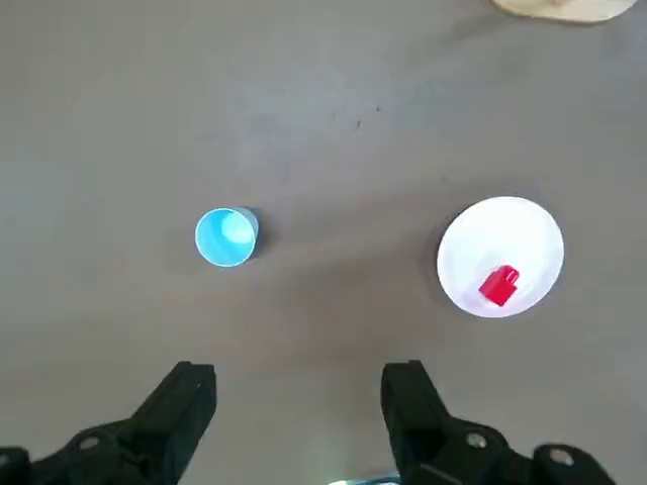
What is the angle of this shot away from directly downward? roughly 13°
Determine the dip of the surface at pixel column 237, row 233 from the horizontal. roughly 3°
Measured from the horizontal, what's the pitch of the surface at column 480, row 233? roughly 1°
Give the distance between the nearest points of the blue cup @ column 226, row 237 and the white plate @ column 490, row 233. roughly 25.8 centimeters
